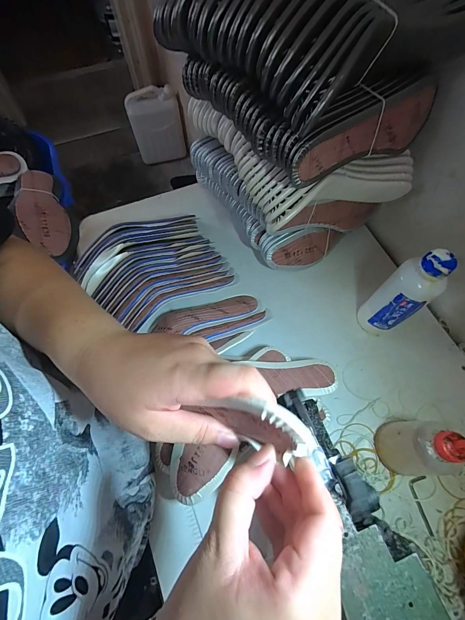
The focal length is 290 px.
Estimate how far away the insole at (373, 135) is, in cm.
29.6
